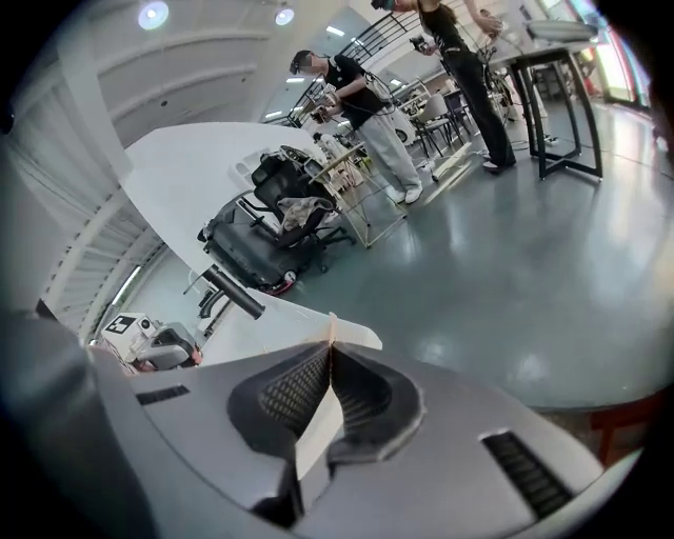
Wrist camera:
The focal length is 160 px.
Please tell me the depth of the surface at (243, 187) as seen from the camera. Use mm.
2487 mm
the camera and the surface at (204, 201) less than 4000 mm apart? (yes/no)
Yes
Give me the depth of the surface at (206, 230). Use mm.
1397 mm
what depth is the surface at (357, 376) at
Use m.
0.078 m
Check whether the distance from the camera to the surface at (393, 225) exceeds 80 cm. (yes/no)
Yes
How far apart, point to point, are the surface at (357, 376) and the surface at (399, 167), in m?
1.550 m
